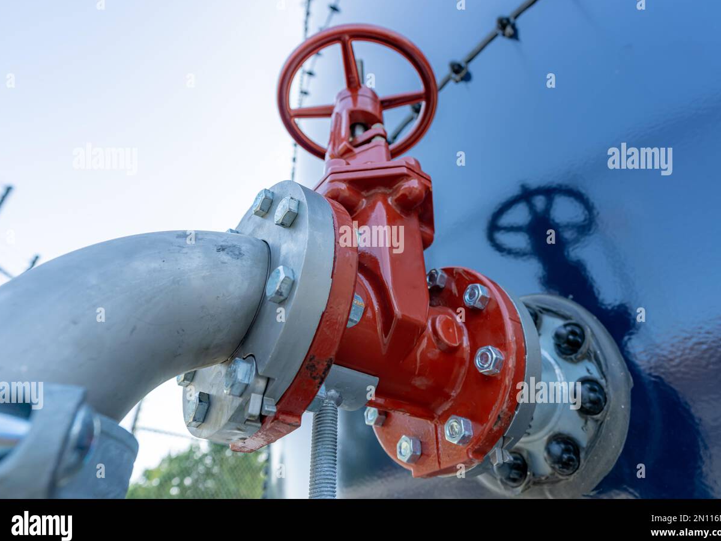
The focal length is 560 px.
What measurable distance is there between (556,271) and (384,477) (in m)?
0.56

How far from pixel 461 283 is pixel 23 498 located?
21.5 inches

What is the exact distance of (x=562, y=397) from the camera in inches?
28.8

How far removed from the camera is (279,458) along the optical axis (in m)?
2.05

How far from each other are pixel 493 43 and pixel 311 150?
407 mm

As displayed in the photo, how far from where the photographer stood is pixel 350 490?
125 centimetres

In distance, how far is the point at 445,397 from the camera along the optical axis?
663 mm

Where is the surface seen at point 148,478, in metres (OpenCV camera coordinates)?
(-3.80, 3.73, 10.13)

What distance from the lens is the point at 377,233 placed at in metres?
0.67

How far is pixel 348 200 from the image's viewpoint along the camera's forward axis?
27.1 inches

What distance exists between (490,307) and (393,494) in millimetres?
568

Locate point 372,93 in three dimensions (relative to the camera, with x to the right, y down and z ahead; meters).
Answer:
(0.02, -0.27, 0.86)

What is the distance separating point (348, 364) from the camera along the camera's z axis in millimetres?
591

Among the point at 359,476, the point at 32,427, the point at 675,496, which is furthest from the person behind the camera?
the point at 359,476

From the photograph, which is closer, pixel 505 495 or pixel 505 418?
pixel 505 418

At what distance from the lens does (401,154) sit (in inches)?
37.4

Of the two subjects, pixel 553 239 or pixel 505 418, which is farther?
pixel 553 239

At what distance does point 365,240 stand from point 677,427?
0.42 m

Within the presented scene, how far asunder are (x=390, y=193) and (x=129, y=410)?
40cm

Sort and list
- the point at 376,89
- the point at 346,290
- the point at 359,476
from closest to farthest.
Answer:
the point at 346,290
the point at 359,476
the point at 376,89

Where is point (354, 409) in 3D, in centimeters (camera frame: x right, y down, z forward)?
(-1, 15, 63)

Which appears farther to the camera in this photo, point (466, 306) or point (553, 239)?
point (553, 239)

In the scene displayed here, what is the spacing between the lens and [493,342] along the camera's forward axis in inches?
26.0
